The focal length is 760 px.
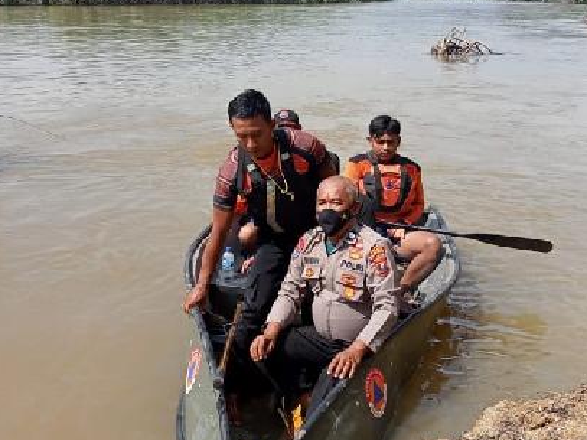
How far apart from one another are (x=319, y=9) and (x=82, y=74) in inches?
1465

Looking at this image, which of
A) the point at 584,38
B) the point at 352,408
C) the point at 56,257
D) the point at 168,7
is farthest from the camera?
the point at 168,7

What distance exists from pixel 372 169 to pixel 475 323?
56.6 inches

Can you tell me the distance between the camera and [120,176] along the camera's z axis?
959 centimetres

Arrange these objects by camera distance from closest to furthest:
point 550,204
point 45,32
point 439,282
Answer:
point 439,282
point 550,204
point 45,32

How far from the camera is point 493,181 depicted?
9.77m

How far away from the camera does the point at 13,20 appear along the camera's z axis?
30608 millimetres

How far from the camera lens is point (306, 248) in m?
3.95

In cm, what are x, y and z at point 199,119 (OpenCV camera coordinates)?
(-164, -176, 1334)

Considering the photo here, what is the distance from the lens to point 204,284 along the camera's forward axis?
4.30 metres

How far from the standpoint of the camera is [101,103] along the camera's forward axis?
46.8 ft

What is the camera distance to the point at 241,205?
15.0ft

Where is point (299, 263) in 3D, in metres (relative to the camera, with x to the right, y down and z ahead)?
(0.03, 0.23, 3.95)

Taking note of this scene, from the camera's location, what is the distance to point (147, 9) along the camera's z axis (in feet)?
134

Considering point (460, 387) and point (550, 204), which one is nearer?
point (460, 387)

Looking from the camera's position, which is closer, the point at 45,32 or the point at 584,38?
the point at 45,32

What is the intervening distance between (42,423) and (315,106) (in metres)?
11.3

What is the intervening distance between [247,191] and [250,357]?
0.93 metres

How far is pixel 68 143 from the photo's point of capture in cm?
1121

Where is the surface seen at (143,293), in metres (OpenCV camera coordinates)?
(-1.22, 0.60, 6.15)

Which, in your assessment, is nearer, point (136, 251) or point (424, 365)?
point (424, 365)

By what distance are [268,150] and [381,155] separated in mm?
1527

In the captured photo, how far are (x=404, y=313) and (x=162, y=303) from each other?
2.19 meters
